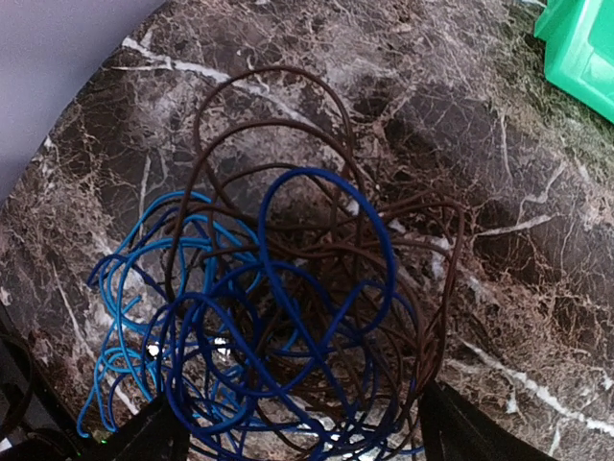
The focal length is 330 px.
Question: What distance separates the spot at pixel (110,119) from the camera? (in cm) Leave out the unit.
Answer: 16.3

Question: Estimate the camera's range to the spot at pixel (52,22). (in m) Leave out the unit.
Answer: 0.148

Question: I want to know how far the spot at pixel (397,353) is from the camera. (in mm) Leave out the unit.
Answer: 131

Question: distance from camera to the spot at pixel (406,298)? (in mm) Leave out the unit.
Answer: 135

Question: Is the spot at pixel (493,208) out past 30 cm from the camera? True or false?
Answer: false

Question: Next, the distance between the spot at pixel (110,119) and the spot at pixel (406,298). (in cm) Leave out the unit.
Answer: 18.4

